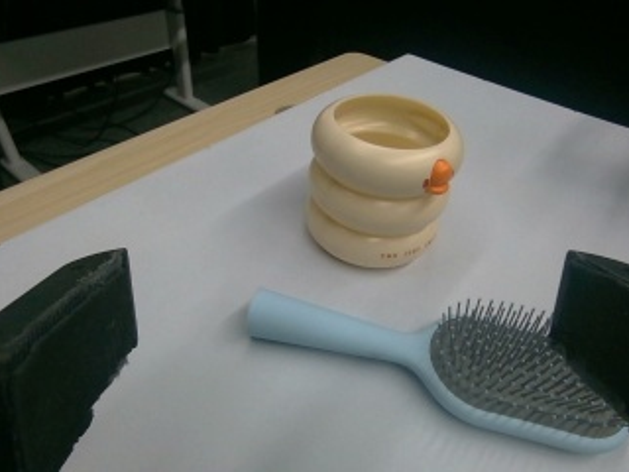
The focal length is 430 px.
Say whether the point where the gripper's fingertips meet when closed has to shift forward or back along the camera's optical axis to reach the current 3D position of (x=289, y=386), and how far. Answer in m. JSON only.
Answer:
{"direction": "forward", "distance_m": 0.131}

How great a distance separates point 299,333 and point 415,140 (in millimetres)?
168

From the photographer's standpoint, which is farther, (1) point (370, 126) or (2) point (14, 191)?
(2) point (14, 191)

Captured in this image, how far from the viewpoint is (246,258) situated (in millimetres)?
317

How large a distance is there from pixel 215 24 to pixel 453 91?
203.9 centimetres

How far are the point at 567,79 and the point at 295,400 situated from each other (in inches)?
25.91

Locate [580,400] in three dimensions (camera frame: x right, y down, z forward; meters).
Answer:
(0.140, 0.087, 0.227)

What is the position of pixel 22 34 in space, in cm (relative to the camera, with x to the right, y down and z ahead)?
(-98.3, -67.9, 139.2)

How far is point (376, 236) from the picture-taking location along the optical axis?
0.967ft

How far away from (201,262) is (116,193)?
0.372ft

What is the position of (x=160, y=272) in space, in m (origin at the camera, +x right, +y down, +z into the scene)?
(-0.110, 0.026, 0.299)

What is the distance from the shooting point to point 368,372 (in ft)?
0.84

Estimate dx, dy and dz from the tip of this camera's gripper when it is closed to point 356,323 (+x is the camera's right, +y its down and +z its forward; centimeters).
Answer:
(1.8, 4.6, 14.5)

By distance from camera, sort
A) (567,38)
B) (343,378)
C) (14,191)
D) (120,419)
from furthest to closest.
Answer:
(567,38), (14,191), (343,378), (120,419)

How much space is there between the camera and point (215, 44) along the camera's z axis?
230.5cm

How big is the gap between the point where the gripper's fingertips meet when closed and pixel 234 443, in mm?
152

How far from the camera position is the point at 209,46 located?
2279 millimetres

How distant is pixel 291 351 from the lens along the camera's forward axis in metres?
0.26

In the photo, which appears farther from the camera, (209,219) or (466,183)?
(466,183)

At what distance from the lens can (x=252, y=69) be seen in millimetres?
2213

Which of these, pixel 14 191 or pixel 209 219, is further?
pixel 14 191

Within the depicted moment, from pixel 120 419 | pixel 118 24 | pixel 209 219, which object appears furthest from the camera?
pixel 118 24

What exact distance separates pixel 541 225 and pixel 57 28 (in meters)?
1.71

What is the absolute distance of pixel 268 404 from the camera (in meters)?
0.23

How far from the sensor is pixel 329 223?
304 mm

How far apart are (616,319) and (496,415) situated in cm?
17.2

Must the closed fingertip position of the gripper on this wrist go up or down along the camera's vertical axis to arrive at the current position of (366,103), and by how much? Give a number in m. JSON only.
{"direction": "up", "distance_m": 0.104}
